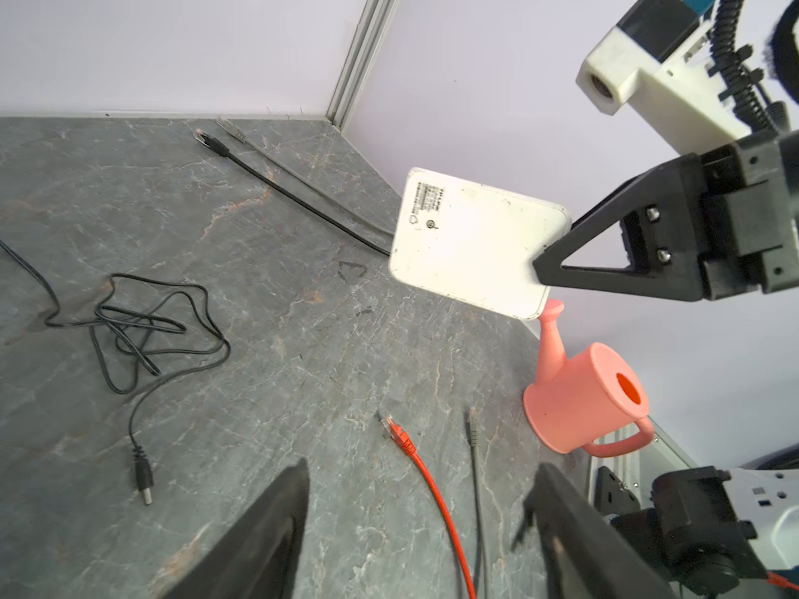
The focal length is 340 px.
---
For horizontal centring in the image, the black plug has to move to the right.
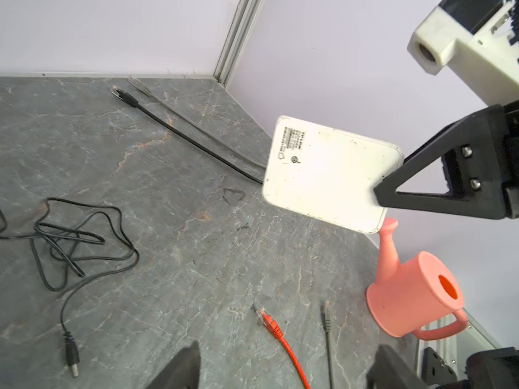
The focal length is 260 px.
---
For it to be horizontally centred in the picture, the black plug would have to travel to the right.
